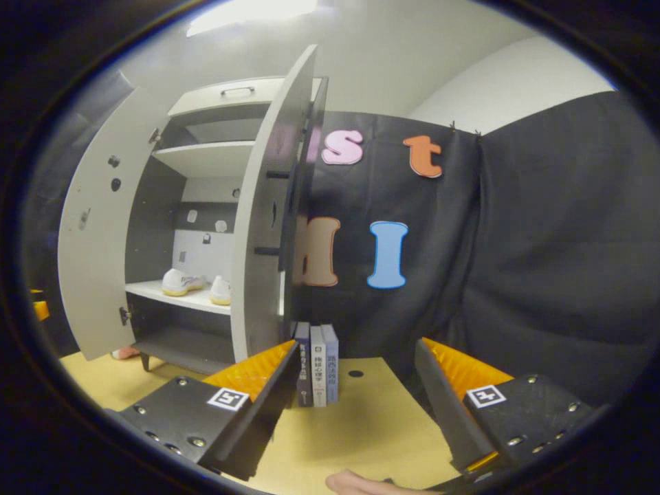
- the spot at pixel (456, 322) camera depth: 88.0 centimetres
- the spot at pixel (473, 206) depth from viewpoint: 90.1 centimetres
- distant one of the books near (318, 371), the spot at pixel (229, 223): the spot at pixel (229, 223)
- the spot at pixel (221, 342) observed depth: 62.4 centimetres
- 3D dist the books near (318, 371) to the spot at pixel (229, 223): 60.3 centimetres
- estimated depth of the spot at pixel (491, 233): 78.8 centimetres
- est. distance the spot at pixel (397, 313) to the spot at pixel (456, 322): 32.6 centimetres
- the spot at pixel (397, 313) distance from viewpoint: 88.6 centimetres
